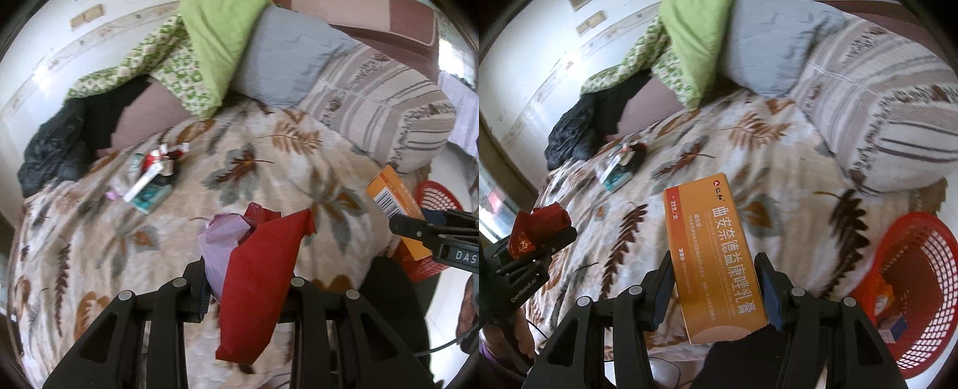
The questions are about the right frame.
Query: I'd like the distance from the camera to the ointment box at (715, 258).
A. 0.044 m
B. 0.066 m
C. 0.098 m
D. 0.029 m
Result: C.
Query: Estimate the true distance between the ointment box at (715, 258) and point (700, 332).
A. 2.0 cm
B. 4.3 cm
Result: B.
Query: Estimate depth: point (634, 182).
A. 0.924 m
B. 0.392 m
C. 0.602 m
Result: B.
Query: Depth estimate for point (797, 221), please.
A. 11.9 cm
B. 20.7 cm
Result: B.
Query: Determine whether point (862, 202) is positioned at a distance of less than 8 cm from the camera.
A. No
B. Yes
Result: A.
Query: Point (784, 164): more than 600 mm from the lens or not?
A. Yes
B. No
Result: B.
